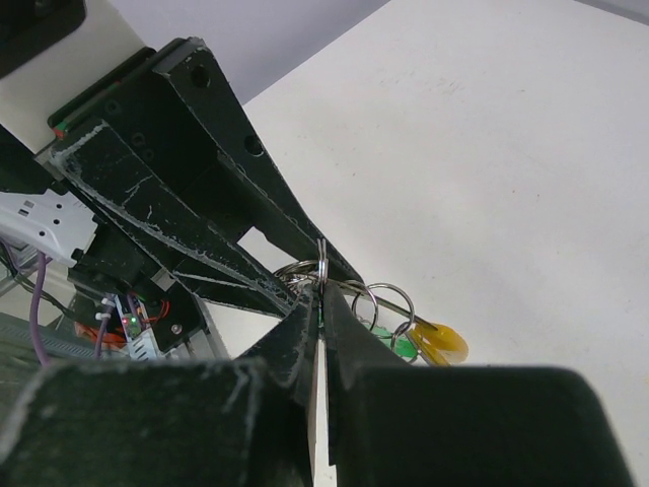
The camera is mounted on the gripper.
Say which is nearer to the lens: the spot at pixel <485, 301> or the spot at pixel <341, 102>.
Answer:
spot at pixel <485, 301>
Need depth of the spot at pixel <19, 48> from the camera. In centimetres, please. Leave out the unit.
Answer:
12.9
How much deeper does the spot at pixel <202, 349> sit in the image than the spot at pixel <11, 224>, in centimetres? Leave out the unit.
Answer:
10.2
